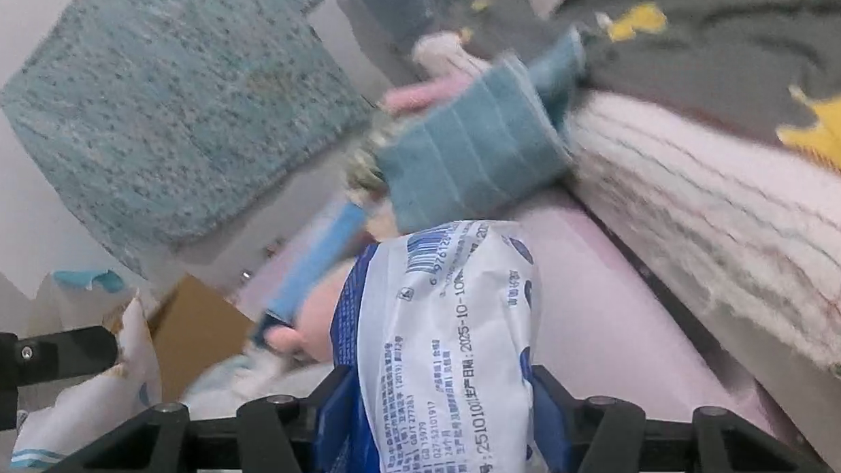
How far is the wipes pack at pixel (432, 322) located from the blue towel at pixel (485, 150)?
About 25.7 centimetres
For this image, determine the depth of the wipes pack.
About 13.1 centimetres
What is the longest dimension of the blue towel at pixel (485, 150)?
About 16.9 centimetres
